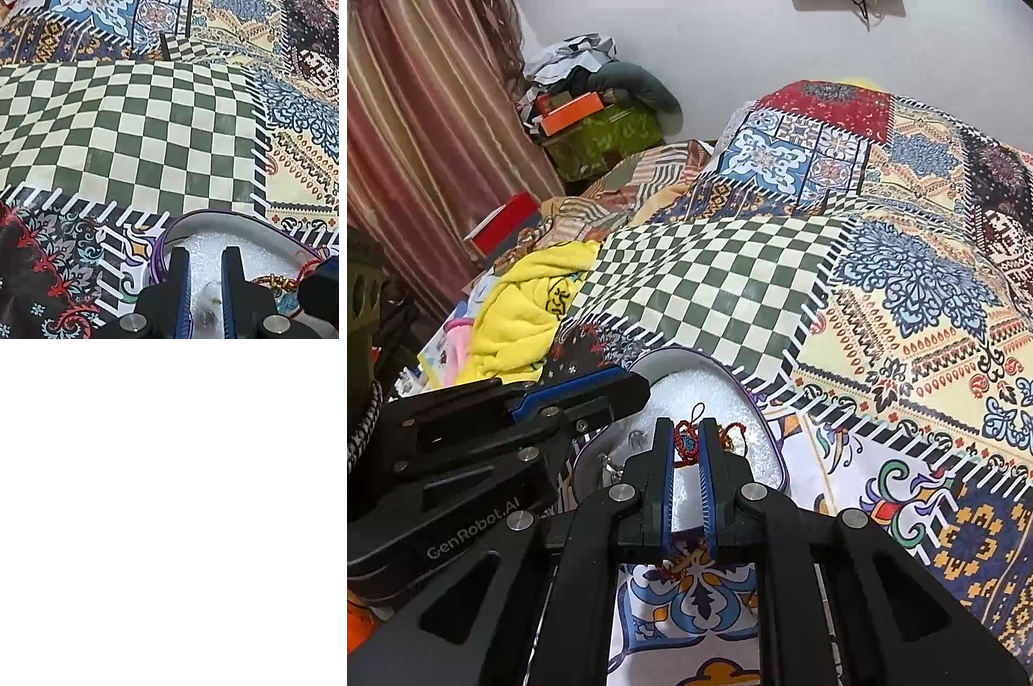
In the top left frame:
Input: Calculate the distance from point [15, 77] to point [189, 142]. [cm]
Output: Estimated: 15.1 centimetres.
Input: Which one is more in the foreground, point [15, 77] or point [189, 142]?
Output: Point [189, 142] is closer to the camera.
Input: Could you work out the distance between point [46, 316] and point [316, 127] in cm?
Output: About 21.7 centimetres apart.
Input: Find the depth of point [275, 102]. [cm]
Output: It's roughly 24.6 centimetres from the lens.
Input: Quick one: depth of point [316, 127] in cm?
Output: Point [316, 127] sits about 23.5 centimetres away.
